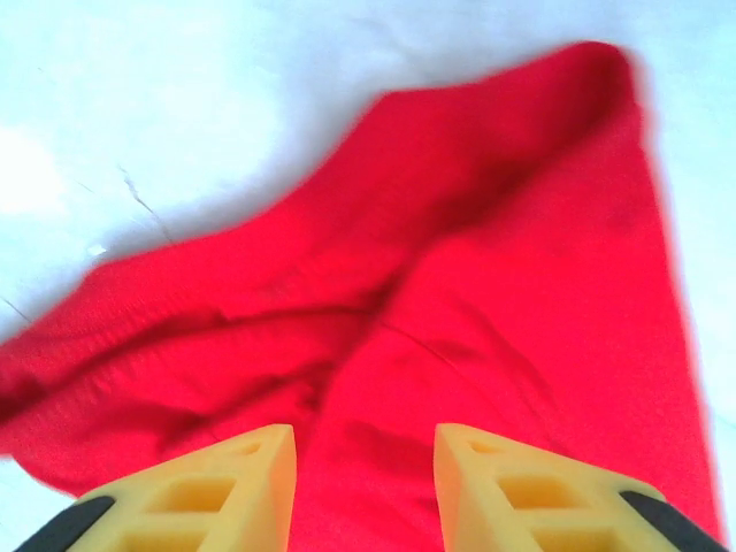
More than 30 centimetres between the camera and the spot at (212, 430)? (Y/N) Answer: N.
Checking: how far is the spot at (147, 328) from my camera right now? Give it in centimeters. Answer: I'd estimate 13.2 centimetres.
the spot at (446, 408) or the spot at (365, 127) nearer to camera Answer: The spot at (365, 127) is nearer the lens.
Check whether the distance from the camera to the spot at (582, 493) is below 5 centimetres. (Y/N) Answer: N.
